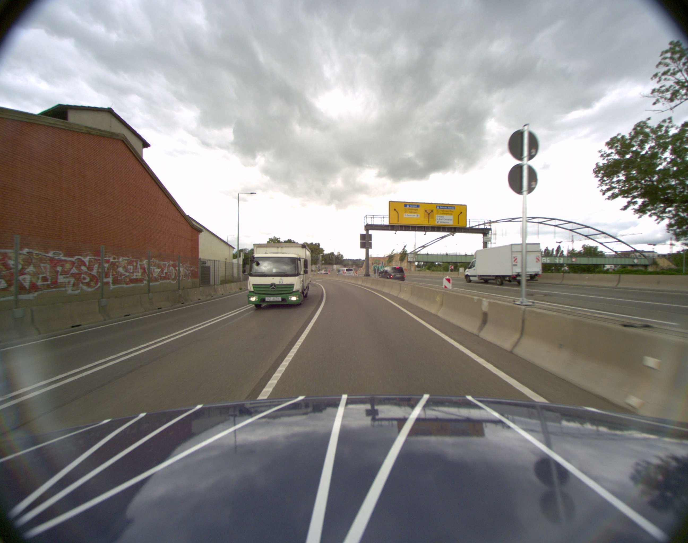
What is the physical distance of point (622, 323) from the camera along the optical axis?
6.55m

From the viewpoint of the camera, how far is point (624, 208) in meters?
17.1

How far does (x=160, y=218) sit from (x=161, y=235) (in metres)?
1.10

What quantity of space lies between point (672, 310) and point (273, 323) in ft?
43.3

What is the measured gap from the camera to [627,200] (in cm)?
1756

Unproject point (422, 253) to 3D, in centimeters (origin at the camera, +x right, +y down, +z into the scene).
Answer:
(2127, -559, 6658)

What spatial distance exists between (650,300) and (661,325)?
5.88 m

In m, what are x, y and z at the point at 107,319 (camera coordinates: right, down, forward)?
(-9.16, 1.75, 9.33)

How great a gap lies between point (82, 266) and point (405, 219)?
939 inches

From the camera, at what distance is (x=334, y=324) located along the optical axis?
771 cm

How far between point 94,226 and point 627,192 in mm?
30834

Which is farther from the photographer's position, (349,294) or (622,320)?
(349,294)

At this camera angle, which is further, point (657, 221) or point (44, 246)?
point (657, 221)

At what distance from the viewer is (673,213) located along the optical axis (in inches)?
736

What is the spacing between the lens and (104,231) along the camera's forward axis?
11336mm

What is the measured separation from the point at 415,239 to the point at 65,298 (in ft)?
150

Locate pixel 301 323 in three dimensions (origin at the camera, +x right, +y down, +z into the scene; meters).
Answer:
(-1.46, 1.64, 8.05)

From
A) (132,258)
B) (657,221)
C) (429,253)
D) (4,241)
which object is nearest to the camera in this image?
(4,241)

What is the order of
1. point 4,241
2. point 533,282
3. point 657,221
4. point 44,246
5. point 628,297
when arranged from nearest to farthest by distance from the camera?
point 4,241, point 44,246, point 628,297, point 533,282, point 657,221

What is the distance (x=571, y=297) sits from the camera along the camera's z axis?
1151 cm

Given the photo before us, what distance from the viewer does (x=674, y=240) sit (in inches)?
740

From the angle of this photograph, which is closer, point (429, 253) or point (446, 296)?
point (446, 296)

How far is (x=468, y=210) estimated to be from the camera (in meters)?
26.2
